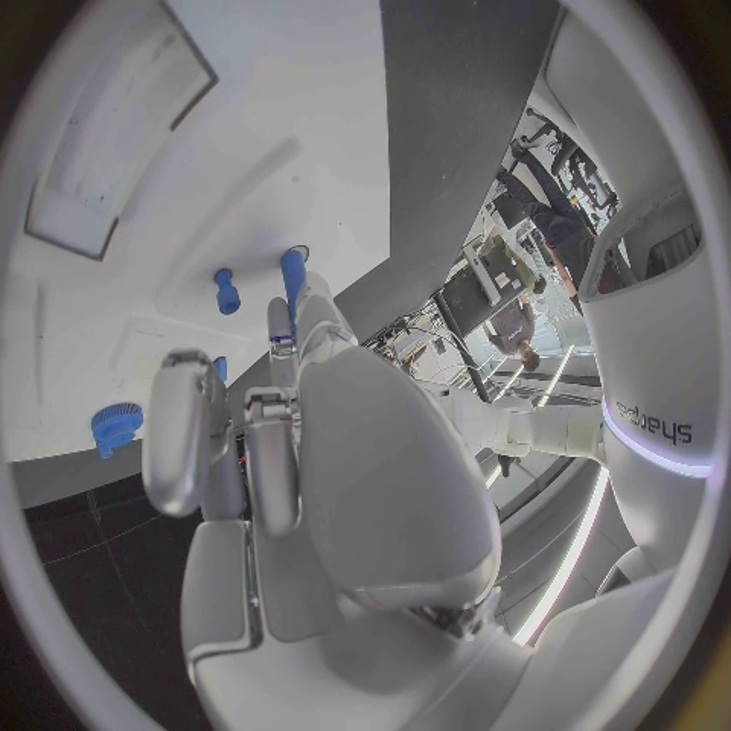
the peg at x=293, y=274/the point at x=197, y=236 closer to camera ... The point at x=197, y=236.
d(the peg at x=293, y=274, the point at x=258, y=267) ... 2.9 centimeters.
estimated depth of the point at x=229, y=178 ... 6.7 centimeters.
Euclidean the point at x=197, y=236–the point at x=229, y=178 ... 3.0 centimeters.
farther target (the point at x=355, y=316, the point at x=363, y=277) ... The point at x=355, y=316.
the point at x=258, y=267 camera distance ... 12.4 centimeters.
